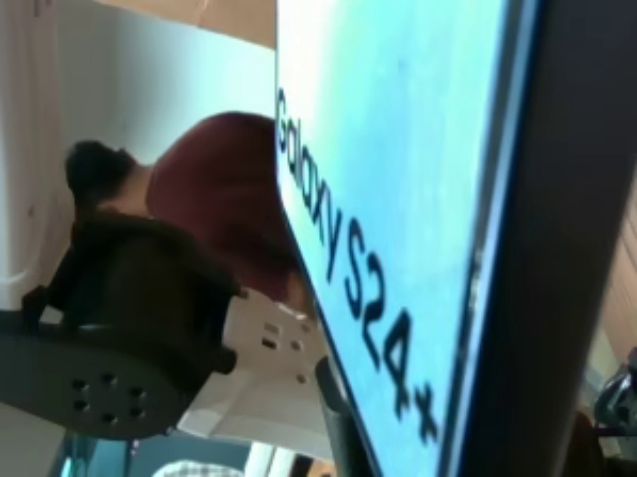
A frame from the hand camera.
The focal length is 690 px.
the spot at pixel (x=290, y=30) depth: 3.7 inches
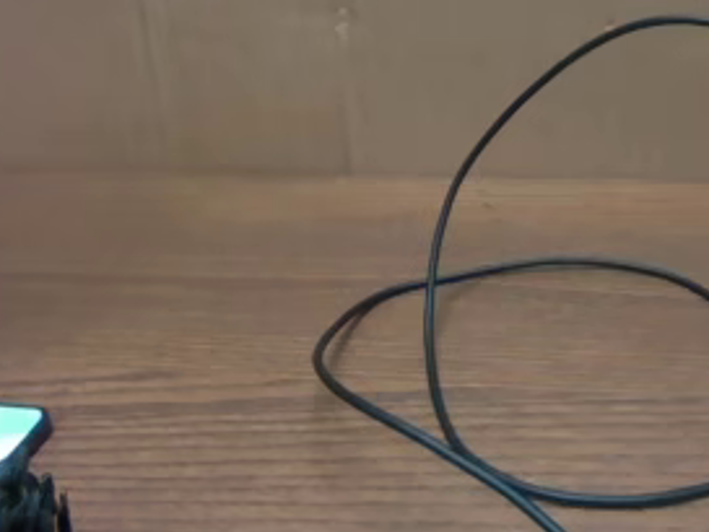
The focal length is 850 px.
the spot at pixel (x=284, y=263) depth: 21.2 inches
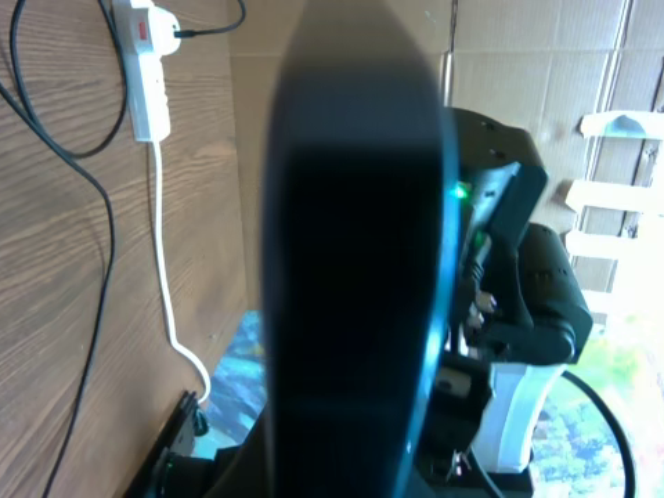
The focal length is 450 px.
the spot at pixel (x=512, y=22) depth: 34.7 inches
